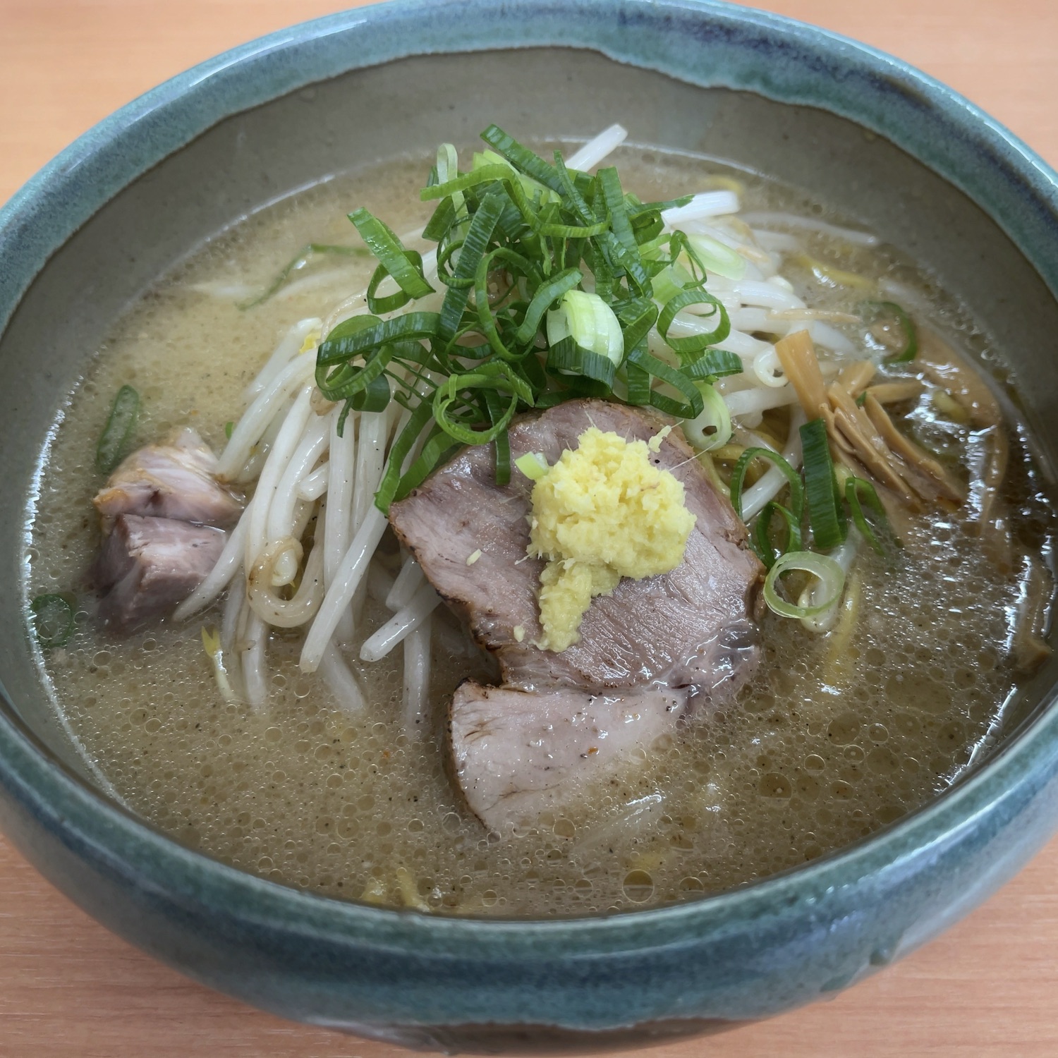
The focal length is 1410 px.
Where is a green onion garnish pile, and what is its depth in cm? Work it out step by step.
Position in the image: (523, 309)
Endpoints: (317, 369), (697, 255)
Size in pixels = √((697 − 317)² + (369 − 255)²) = 397 px
Real size ≈ 6.9 cm
Distance = focal length × real size ÷ size in pixels = 1410 × 6.9 ÷ 397 = 24.5 cm
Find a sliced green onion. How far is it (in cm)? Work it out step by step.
Position in the image: (821, 487)
Endpoints: (812, 420), (831, 547)
Size in pixels = √((831 − 812)² + (547 − 420)²) = 128 px
Real size ≈ 2.4 cm
Distance = focal length × real size ÷ size in pixels = 1410 × 2.4 ÷ 128 = 26.4 cm
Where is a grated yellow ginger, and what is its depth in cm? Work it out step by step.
Position in the image: (602, 526)
Endpoints: (541, 647), (664, 431)
Size in pixels = √((664 − 541)² + (647 − 431)²) = 249 px
Real size ≈ 4.0 cm
Distance = focal length × real size ÷ size in pixels = 1410 × 4.0 ÷ 249 = 22.7 cm
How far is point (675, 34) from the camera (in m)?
0.297
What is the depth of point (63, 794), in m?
0.193
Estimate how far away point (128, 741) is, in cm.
24.2
